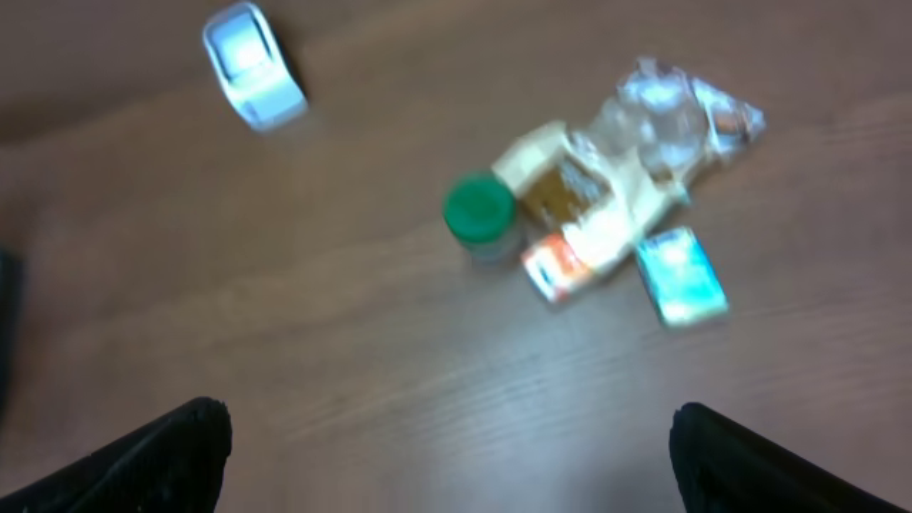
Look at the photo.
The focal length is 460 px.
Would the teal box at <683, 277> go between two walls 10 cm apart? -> Yes.
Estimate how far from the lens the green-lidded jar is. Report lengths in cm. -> 41.0
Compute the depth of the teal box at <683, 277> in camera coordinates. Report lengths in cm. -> 39.7
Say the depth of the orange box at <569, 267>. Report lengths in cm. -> 42.4
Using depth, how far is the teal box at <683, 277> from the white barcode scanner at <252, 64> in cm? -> 56.5
